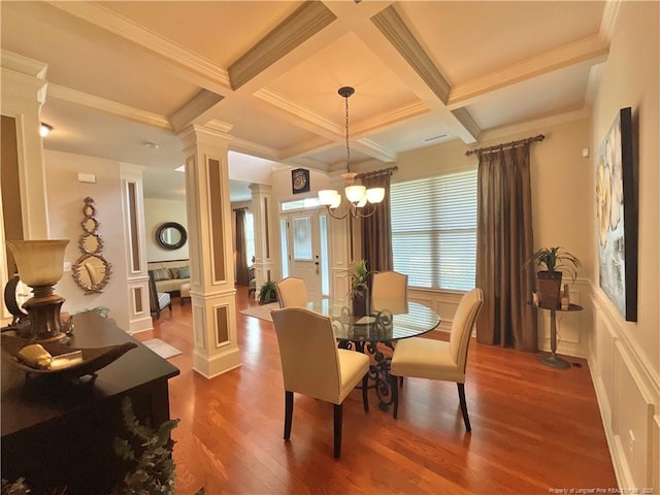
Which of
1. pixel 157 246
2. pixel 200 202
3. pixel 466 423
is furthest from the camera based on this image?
pixel 157 246

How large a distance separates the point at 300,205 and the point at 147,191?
3.54 m

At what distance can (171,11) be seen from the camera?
1564mm

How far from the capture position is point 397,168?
175 inches

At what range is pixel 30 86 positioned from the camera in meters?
1.89

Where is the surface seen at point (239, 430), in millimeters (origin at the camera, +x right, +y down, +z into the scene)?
(-660, 1338, 2141)

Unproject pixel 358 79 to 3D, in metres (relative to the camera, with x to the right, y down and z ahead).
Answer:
(0.23, -1.33, 2.33)

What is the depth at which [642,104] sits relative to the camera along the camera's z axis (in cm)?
128

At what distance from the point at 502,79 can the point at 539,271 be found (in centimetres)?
194

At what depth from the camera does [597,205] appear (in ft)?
7.44

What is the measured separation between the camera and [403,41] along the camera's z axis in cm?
180

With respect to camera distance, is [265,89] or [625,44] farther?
[265,89]

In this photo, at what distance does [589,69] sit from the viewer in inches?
88.7

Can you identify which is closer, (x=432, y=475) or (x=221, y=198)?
(x=432, y=475)

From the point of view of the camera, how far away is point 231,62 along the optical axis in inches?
79.8

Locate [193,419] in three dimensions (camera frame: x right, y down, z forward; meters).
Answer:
(-1.07, 1.34, 2.29)

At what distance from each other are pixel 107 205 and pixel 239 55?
3579 millimetres

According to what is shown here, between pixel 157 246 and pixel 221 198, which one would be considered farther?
pixel 157 246

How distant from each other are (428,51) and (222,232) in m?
2.47

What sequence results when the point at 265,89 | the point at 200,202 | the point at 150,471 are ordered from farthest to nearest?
the point at 200,202 > the point at 265,89 > the point at 150,471

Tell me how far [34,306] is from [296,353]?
1330mm

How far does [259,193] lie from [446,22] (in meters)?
5.46

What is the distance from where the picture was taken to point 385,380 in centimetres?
245
